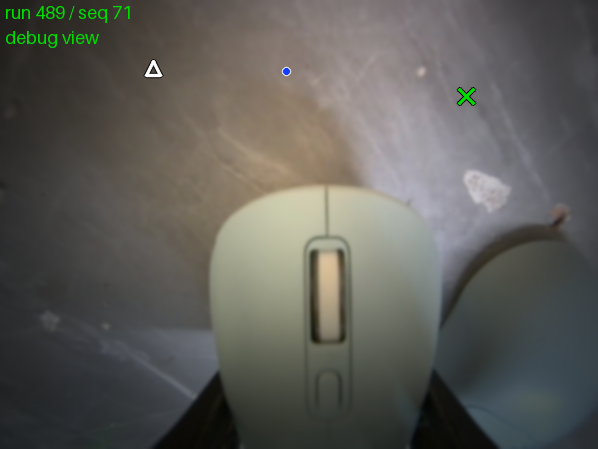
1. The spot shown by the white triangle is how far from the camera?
The spot shown by the white triangle sits about 7.5 centimetres away.
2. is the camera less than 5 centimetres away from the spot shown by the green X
No.
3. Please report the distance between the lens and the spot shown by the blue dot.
About 7.6 centimetres.
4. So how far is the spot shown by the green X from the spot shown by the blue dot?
Around 6.0 centimetres.
